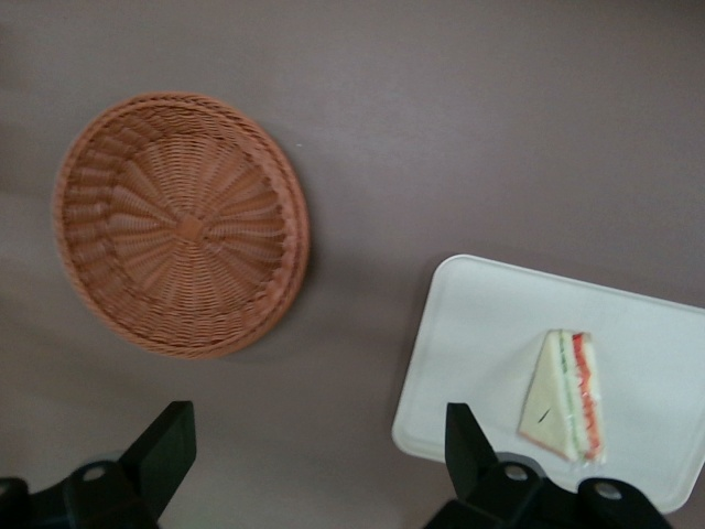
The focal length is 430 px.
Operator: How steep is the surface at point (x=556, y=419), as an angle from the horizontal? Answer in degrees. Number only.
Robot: 80
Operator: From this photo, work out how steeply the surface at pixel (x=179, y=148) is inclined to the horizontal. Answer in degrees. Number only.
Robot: 2
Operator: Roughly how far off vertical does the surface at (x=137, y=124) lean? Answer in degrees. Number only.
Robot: 31
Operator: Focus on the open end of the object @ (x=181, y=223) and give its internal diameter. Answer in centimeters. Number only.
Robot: 27.4
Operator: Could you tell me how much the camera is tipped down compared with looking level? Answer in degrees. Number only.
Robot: 79
